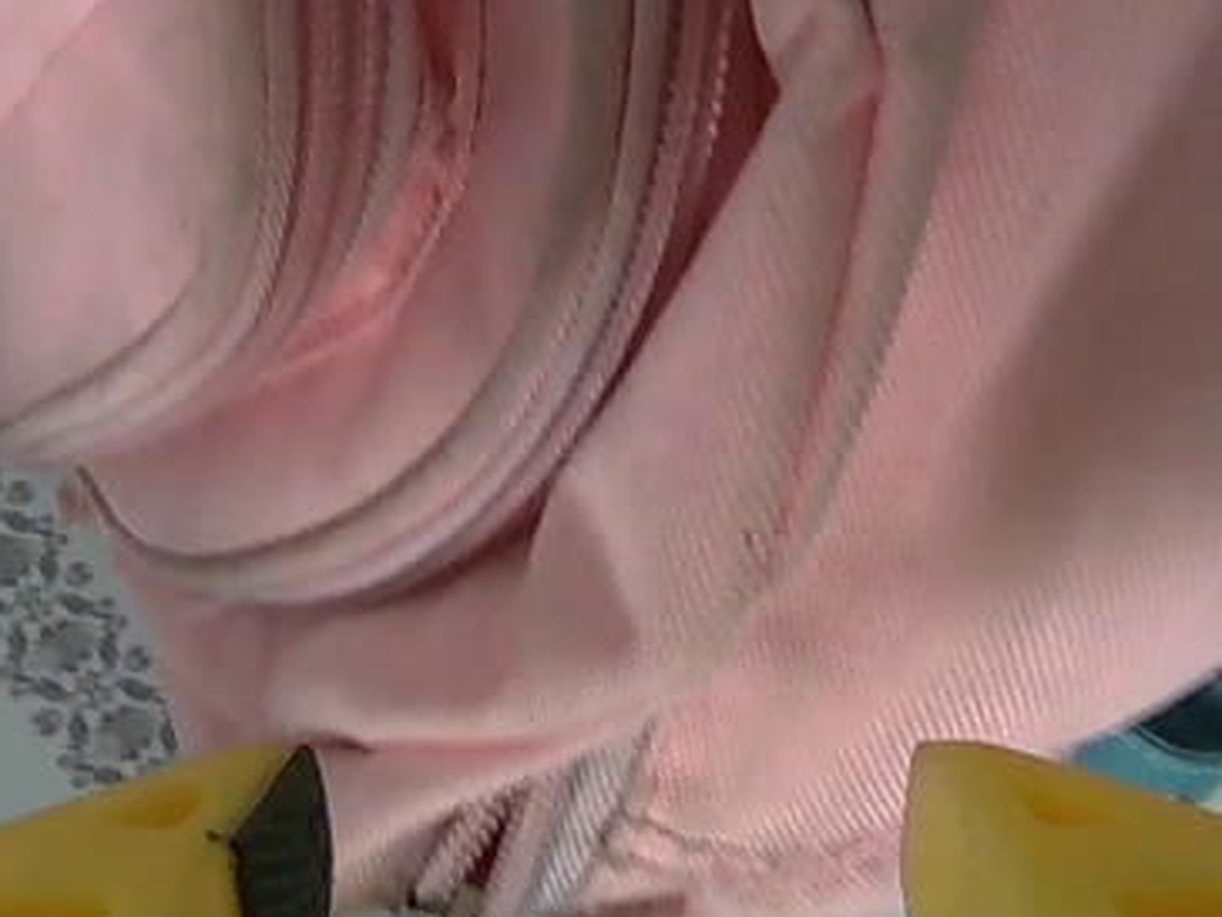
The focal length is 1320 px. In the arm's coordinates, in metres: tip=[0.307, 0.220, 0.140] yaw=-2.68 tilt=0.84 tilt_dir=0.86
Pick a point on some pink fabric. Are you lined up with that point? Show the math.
Pink fabric: pixel (874, 159)
Spot straight below the gripper: (1017, 415)
Gap right in the picture ≈ -0.017 m
Gap up in the picture ≈ 0.023 m
Picture right, in the arm's axes = (cos(yaw), sin(yaw)) = (cos(-2.68), sin(-2.68)) = (-0.895, -0.445)
Picture up, in the arm's axes = (-sin(yaw), cos(yaw)) = (0.445, -0.895)
Move = gap right * picture right + gap up * picture up = -0.017 * (-0.895, -0.445) + 0.023 * (0.445, -0.895) = (0.025, -0.013) m
New position = tip + move = (0.307, 0.220) + (0.025, -0.013) = (0.332, 0.207) m
Length of the move = sqrt(0.025^2 + (-0.013)^2) = 0.028 m
Lined up (within 0.02 m)? 0.028 >= 0.02, so no
